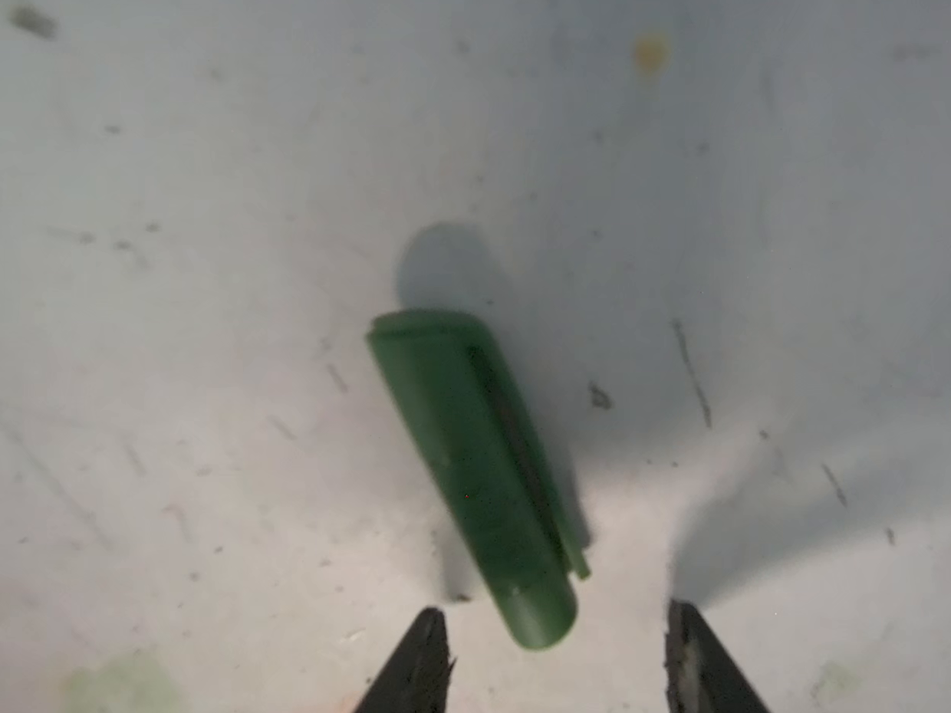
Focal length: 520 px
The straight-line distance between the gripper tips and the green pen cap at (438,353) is 55 millimetres.
